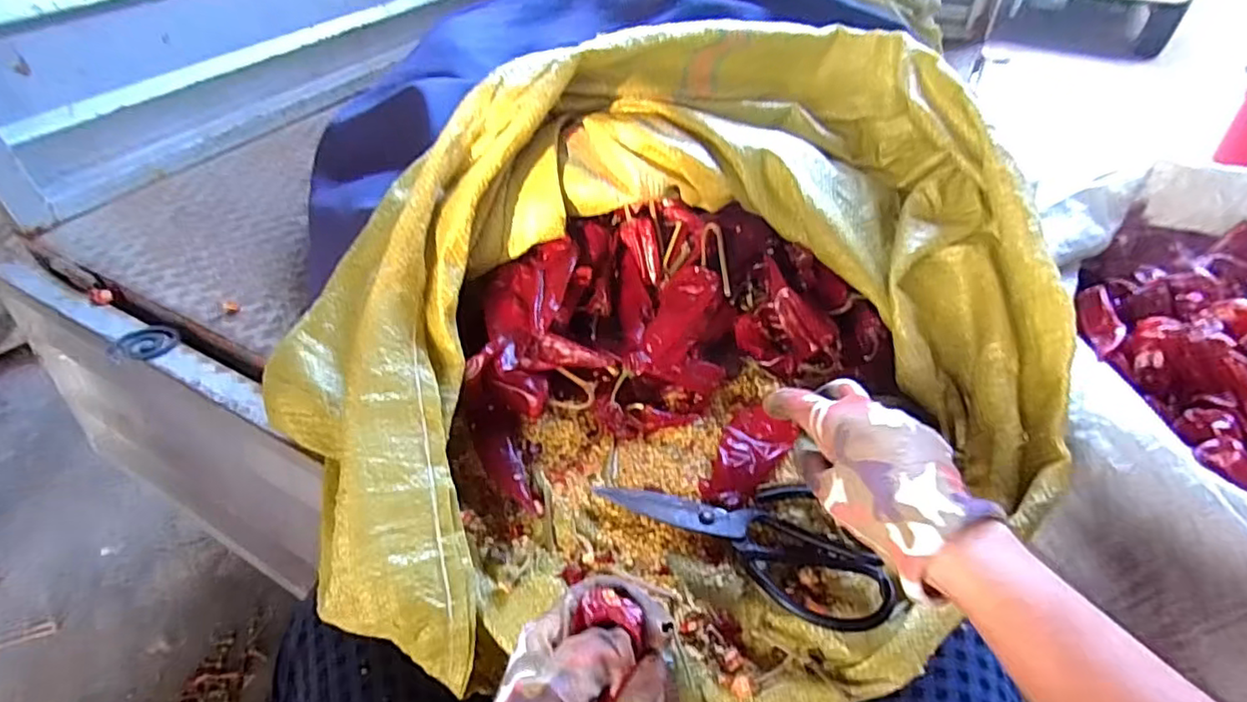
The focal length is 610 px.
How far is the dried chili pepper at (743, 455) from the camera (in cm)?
45.0
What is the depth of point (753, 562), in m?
0.406
